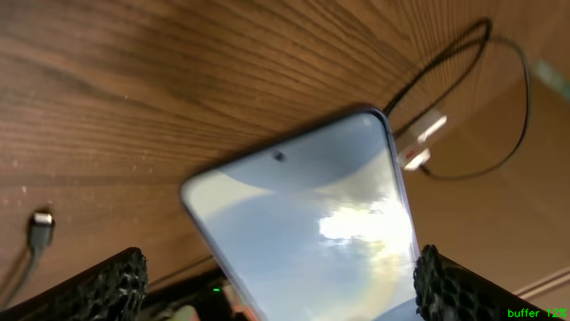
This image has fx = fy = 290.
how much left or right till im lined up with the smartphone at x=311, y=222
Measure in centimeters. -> right: 1.1
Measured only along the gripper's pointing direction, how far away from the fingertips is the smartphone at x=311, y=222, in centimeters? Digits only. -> 1.8
